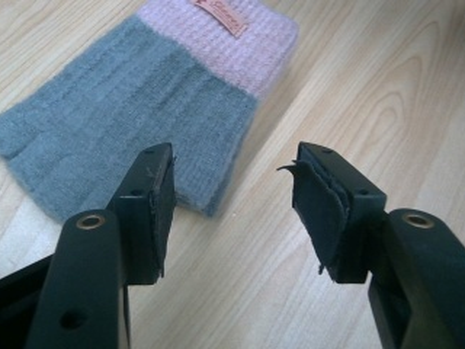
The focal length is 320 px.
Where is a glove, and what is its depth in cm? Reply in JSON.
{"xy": [138, 109], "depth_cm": 16.2}
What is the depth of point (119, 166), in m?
0.159
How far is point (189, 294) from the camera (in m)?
0.148
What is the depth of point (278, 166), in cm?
17.6
